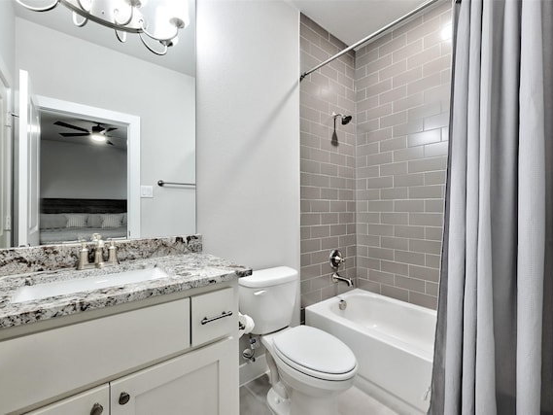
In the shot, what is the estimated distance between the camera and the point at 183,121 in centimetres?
147

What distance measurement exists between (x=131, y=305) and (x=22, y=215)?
2.33ft

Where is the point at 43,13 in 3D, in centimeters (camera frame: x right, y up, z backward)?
(-99, 83, -108)

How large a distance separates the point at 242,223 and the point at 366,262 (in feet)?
4.48

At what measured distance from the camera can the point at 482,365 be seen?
81 cm

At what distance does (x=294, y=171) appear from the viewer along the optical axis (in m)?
1.99

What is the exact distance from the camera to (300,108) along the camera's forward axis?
2064 mm

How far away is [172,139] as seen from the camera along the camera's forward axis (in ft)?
4.76

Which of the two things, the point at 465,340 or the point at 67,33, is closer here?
the point at 465,340

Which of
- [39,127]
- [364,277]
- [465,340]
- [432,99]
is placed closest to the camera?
[465,340]

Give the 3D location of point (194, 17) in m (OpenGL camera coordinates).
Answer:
(-0.48, 1.11, -1.50)

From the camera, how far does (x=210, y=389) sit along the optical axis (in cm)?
97

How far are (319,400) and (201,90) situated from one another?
71.2 inches

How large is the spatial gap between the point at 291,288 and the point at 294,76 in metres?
1.59

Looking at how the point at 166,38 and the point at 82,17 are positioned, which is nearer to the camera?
the point at 82,17

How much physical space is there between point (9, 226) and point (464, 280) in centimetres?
176

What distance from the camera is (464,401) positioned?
0.86m

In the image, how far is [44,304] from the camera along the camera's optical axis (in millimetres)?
678

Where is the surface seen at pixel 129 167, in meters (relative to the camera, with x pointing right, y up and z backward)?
(-0.76, 0.21, -1.33)

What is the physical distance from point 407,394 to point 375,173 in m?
1.64

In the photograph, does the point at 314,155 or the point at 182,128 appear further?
the point at 314,155

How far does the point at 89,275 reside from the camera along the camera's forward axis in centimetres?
102

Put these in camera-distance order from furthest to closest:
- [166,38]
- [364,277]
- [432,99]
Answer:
[364,277]
[432,99]
[166,38]
